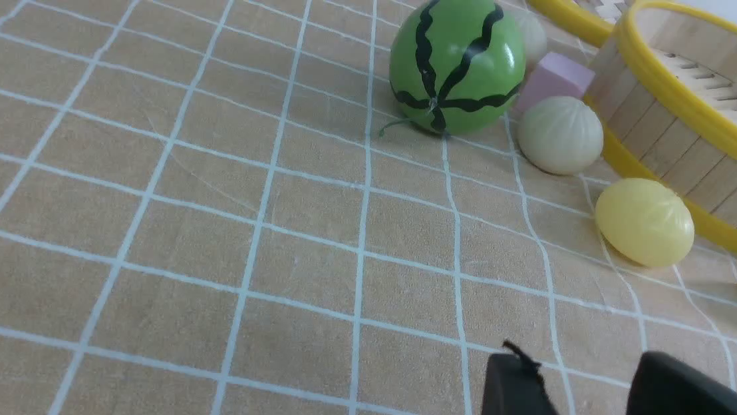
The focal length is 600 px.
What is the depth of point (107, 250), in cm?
22.9
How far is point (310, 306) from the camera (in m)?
0.243
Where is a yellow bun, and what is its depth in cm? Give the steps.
Position in the image: (644, 222)
Edge pixels: (610, 186), (682, 258)
Span in pixels = sqrt((682 - 610)**2 + (258 - 186)**2) = 102 px
Actual span ~ 5.4 cm
Depth = focal length * actual span / span in pixels = 600 * 5.4 / 102 = 31.8 cm
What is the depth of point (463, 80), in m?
0.316
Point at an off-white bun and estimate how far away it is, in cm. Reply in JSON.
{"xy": [560, 134], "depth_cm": 36.2}
